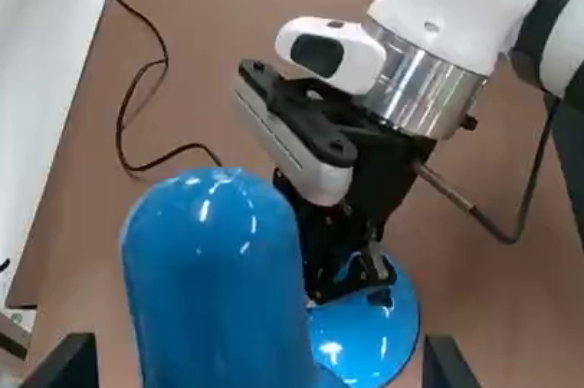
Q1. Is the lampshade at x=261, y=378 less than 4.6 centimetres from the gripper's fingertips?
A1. Yes

